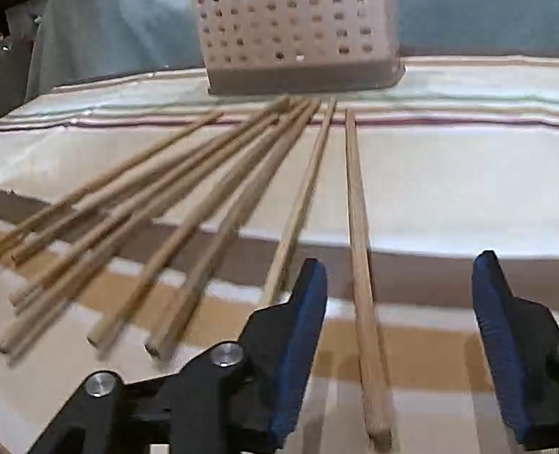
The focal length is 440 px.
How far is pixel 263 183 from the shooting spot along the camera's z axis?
0.24 metres

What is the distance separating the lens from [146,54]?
2.365 feet

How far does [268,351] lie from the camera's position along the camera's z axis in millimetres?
90

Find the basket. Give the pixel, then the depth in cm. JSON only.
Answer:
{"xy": [293, 15], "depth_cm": 32.4}

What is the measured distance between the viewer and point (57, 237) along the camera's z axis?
0.25 meters

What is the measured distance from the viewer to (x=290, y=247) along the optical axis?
0.617ft

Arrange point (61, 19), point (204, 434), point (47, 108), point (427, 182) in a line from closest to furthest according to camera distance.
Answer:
1. point (204, 434)
2. point (427, 182)
3. point (47, 108)
4. point (61, 19)

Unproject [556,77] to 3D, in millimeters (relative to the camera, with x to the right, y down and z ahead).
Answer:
(220, -119, 288)

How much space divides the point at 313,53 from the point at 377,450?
0.30 metres

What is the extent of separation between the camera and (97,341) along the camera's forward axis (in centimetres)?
16.1

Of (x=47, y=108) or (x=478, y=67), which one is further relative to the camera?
(x=47, y=108)

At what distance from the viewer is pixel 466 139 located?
0.24 metres

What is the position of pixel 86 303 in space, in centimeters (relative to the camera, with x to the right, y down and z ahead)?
(-9.2, 3.7, 19.2)

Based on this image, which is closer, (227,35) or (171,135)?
(171,135)

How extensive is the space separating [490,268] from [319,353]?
6.5cm

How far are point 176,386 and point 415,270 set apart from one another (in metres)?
0.11

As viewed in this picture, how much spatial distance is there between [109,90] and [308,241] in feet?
1.47

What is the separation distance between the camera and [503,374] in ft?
0.26
